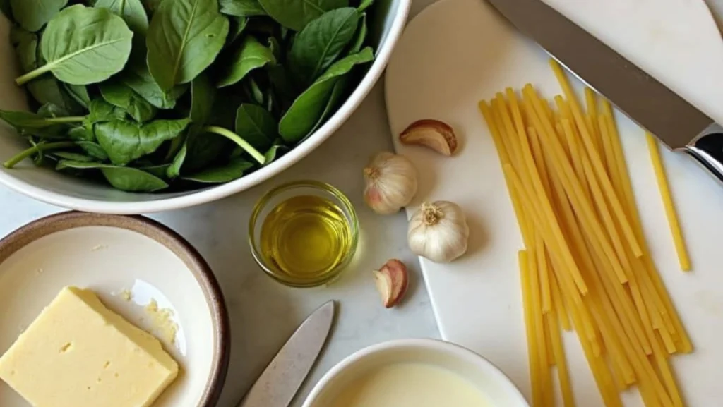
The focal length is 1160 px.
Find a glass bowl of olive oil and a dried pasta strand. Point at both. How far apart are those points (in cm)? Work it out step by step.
Glass bowl of olive oil: at (303, 233), depth: about 83.9 cm
Dried pasta strand: at (596, 161), depth: about 80.0 cm
Gap across the image: about 21.0 cm
Depth gap = 83.9 - 80.0 = 3.9 cm
Straight-line distance = sqrt(gap across the image^2 + depth gap^2) = sqrt(21.0^2 + 3.9^2) = 21.4 cm
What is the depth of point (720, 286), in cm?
79.0
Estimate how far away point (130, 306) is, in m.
0.812
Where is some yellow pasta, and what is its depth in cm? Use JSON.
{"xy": [668, 202], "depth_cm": 80.2}
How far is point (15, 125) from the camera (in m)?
0.749
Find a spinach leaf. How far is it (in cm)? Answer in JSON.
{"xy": [83, 46], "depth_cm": 73.3}
